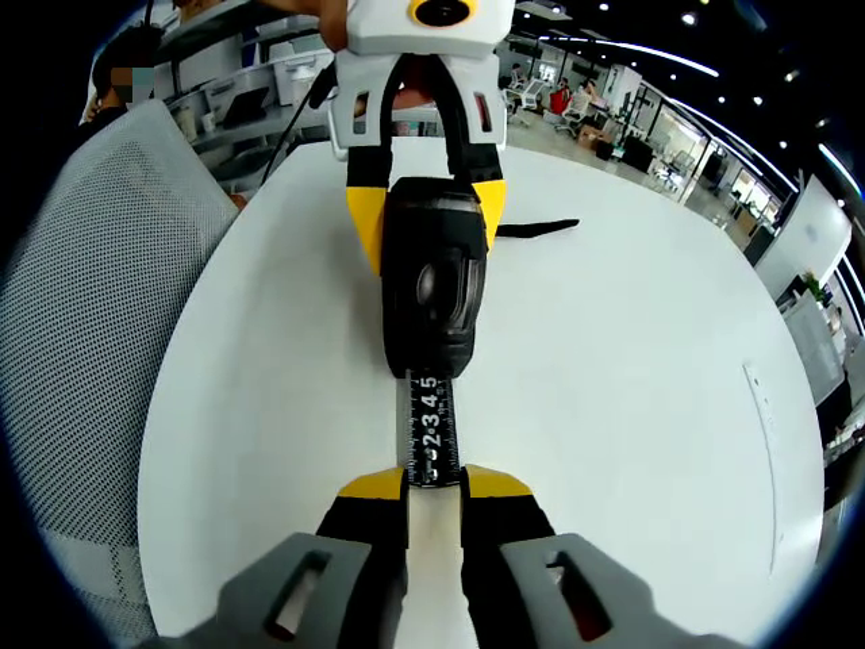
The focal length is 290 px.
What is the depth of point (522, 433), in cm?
14.4
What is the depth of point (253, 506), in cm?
10.3
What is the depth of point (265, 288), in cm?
18.1
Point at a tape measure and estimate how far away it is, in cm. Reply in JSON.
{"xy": [434, 453], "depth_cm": 11.8}
